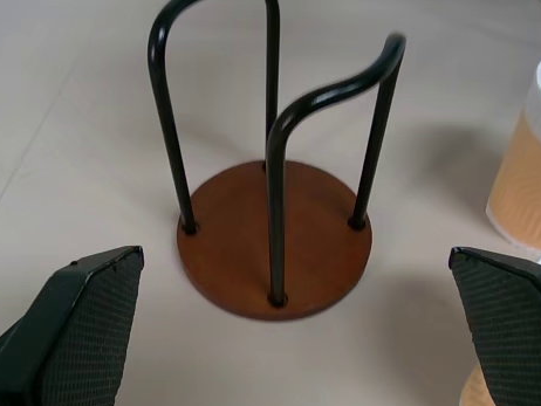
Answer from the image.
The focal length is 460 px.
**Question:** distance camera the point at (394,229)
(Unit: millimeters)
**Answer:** 258 mm.

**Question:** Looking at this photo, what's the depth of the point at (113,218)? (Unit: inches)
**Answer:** 10.3 in.

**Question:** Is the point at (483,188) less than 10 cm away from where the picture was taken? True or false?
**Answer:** False.

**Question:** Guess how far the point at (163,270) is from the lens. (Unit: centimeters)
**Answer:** 23.9 cm.

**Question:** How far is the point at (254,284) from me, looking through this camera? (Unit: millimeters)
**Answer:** 225 mm.

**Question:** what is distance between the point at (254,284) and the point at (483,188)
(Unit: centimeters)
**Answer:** 15.1 cm.

